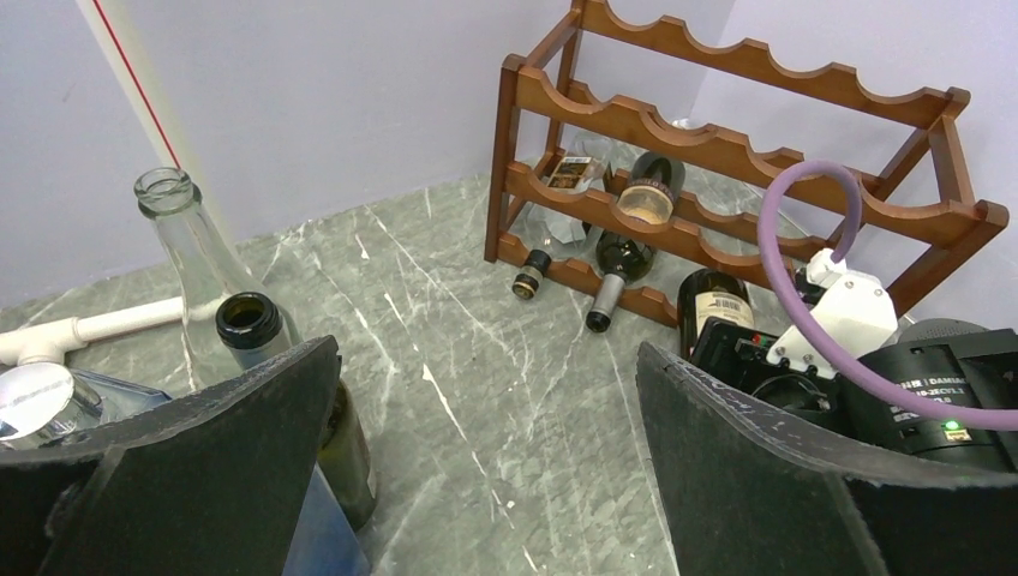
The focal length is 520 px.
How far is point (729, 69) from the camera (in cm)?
60.0
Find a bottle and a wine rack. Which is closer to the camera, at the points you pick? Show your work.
Bottle: pixel (712, 291), depth: about 54.3 cm
Wine rack: pixel (956, 222), depth: about 41.7 cm
Compare the depths: 41.7 < 54.3
Closer to the camera: wine rack
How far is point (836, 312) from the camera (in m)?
0.32
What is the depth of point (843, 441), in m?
0.08
